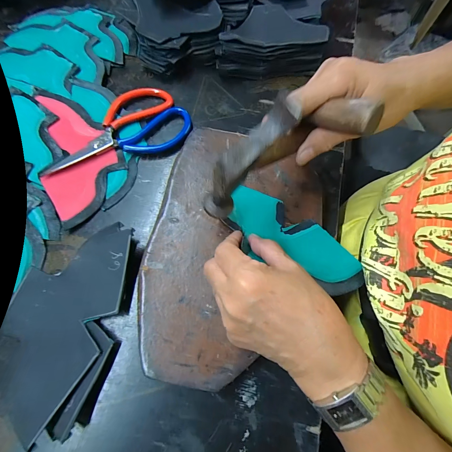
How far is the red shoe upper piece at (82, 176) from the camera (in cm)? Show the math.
Edges: (62, 100), (71, 227)
Physical span ≈ 15.6 cm
Span in pixels = sqrt((71 - 62)^2 + (227 - 100)^2) = 127 px
Focal length ≈ 260 px
Distance = focal length * physical span / span in pixels = 260 * 15.6 / 127 = 31.9 cm
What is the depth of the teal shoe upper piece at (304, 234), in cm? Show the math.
Edges: (232, 209), (364, 280)
Physical span ≈ 15.0 cm
Span in pixels = sqrt((364 - 232)^2 + (280 - 209)^2) = 150 px
Distance = focal length * physical span / span in pixels = 260 * 15.0 / 150 = 26.0 cm
